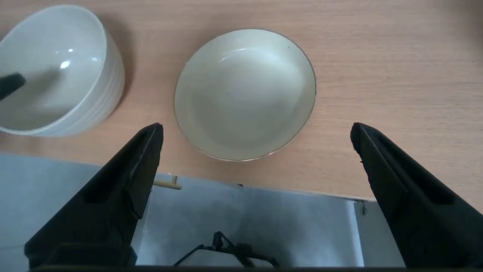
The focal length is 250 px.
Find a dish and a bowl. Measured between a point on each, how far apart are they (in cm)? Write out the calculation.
Dish: at (245, 94), depth ≈ 24.6 cm
Bowl: at (53, 72), depth ≈ 30.3 cm
Gap across the image ≈ 24.0 cm
Depth gap = 30.3 - 24.6 = 5.7 cm
Distance = √(gap across the image² + depth gap²) = √(24.0² + 5.7²) = 24.7 cm
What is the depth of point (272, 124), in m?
0.227
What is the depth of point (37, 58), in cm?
28.8
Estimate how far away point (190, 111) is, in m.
0.251
